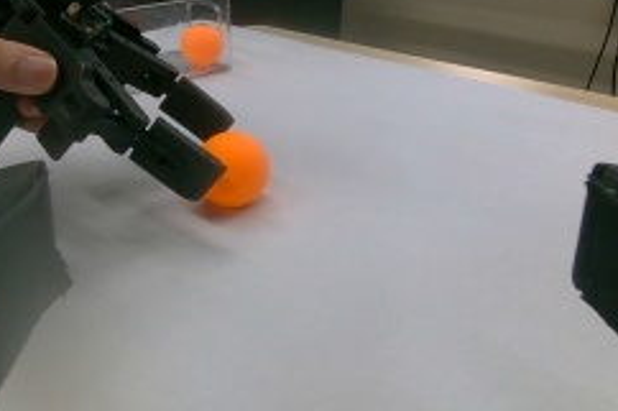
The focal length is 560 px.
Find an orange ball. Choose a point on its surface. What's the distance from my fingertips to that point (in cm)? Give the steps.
Where the fingertips would meet: pixel (306, 177), depth: about 11.2 cm
Orange ball: pixel (233, 146), depth: about 28.1 cm
Forward = object depth - fingertip depth = 28.1 - 11.2 = 16.9 cm
Right of the fingertips: about -2.3 cm
Down from the fingertips: about -0.6 cm
Straight-line distance = sqrt(forward^2 + right^2 + down^2) = sqrt(16.9^2 + (-2.3)^2 + (-0.6)^2) = 17.1 cm
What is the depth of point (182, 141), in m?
0.247
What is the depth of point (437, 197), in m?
0.298
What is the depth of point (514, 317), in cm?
21.4
